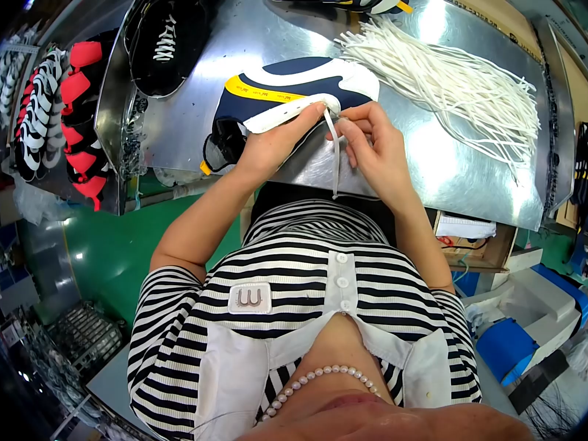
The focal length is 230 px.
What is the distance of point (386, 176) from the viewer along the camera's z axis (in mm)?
225

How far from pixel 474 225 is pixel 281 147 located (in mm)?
533

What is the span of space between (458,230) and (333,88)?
473 millimetres

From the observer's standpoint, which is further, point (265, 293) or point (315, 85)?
point (315, 85)

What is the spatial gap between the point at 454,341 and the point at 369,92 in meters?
0.312

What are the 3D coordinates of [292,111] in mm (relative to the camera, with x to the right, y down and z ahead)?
(-3, -122, 232)

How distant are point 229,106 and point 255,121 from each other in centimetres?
4.1

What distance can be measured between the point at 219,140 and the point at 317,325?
241 mm

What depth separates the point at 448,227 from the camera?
1.519ft

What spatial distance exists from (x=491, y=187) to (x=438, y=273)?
24.0cm

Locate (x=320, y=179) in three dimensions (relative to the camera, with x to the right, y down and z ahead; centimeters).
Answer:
(4.6, -7.1, 39.0)

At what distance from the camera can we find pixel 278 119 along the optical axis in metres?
0.230

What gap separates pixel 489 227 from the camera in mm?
439

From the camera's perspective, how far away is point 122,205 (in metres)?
0.452

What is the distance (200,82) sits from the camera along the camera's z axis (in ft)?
1.173

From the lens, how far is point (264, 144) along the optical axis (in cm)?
23.7

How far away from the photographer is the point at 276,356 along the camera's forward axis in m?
0.157

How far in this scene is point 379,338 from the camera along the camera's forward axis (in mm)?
167

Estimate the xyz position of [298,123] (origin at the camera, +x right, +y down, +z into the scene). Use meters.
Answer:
(0.005, -0.108, 0.236)
